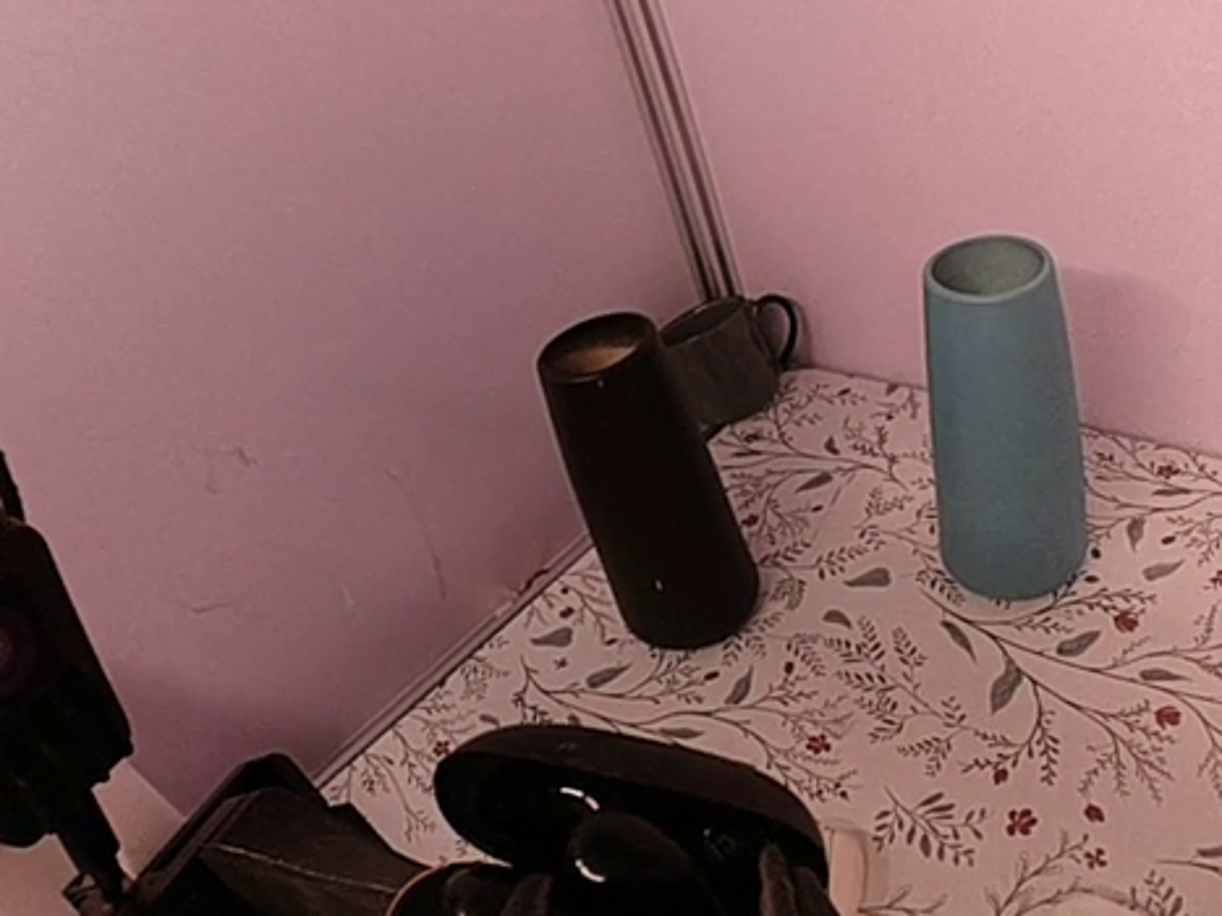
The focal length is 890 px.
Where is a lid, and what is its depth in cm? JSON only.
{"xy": [519, 783], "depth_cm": 10.9}
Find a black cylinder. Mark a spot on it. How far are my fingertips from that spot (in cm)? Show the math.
Where the fingertips would meet: pixel (664, 907), depth ≈ 9.3 cm
Black cylinder: pixel (663, 527), depth ≈ 53.0 cm
Ahead = object depth − fingertip depth = 53.0 − 9.3 = 43.7 cm
Right of the fingertips ≈ 0.5 cm
Down from the fingertips ≈ -0.7 cm
Distance = √(ahead² + right² + down²) = √(43.7² + 0.5² + (-0.7)²) = 43.7 cm
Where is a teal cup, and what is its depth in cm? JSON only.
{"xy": [1000, 362], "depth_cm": 43.0}
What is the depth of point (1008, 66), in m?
0.515
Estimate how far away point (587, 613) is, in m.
0.641
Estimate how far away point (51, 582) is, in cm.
12.6
